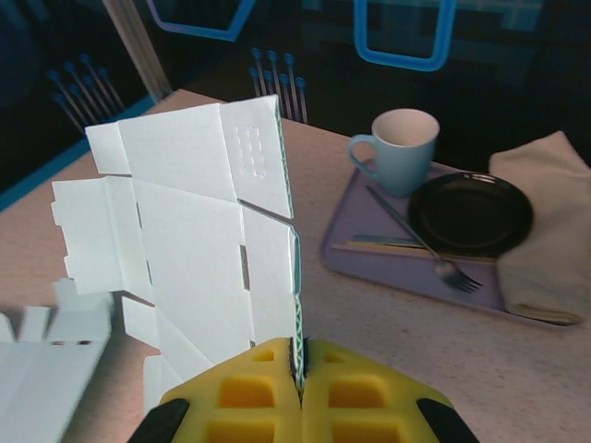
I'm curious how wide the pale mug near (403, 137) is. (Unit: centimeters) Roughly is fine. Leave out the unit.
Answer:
10
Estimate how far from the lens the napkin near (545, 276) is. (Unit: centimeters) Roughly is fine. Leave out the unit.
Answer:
39
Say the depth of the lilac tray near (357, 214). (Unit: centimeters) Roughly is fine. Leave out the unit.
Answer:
52
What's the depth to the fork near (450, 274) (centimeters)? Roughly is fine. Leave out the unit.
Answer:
44
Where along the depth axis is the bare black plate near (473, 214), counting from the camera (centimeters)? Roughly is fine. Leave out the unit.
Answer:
48
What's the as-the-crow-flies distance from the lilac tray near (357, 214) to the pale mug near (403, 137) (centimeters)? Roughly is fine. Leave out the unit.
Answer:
12
